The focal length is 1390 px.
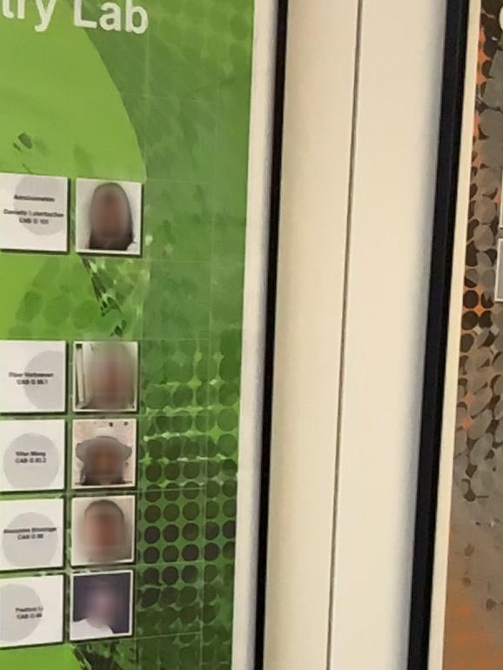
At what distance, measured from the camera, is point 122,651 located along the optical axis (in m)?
1.52

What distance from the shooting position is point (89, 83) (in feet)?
4.85

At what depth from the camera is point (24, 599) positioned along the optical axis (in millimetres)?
1459

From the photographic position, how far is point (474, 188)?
1.73 meters

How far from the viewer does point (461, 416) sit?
1.73 metres

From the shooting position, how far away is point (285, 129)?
5.31ft

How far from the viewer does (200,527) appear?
5.10 ft

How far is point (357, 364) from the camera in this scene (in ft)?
5.51

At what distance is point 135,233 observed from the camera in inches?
59.5
